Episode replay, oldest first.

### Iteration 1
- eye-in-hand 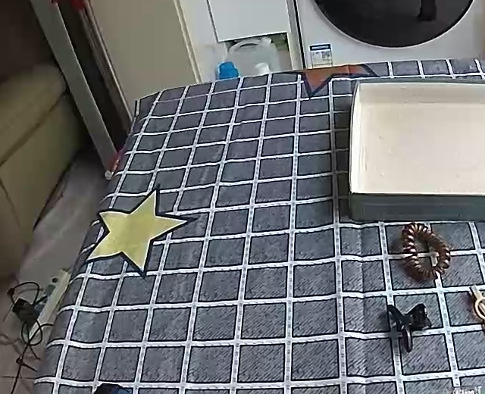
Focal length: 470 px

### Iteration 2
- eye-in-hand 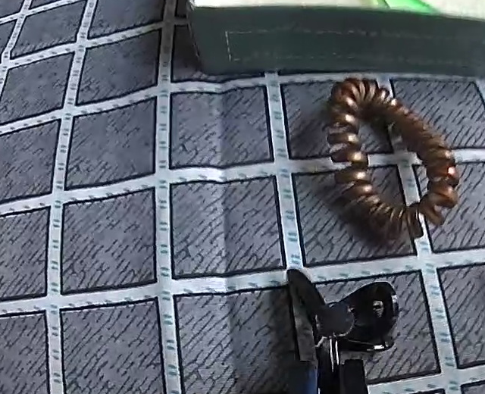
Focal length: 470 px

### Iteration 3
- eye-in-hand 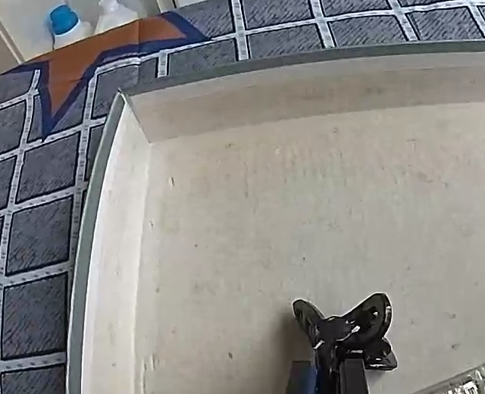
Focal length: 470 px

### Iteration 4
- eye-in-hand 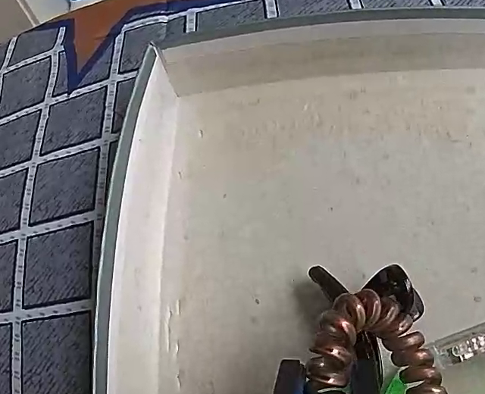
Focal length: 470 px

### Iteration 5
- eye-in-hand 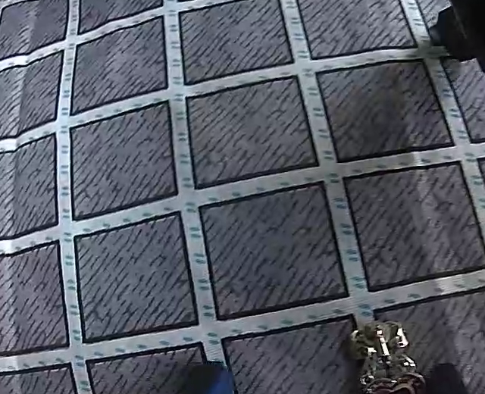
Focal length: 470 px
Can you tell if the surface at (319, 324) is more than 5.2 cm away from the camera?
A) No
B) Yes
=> B
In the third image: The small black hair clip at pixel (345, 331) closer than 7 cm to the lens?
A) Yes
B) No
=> B
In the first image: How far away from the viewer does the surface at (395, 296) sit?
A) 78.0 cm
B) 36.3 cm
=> B
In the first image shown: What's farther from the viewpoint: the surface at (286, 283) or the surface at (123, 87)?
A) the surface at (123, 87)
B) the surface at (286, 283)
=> A
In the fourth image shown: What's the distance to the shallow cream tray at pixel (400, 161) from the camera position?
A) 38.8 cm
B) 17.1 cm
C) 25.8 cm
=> B
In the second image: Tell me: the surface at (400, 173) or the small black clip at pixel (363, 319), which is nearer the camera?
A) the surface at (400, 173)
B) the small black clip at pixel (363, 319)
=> B
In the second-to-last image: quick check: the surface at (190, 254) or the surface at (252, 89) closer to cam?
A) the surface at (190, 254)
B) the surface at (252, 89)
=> A
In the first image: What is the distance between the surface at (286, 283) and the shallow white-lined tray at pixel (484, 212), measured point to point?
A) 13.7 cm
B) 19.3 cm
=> B
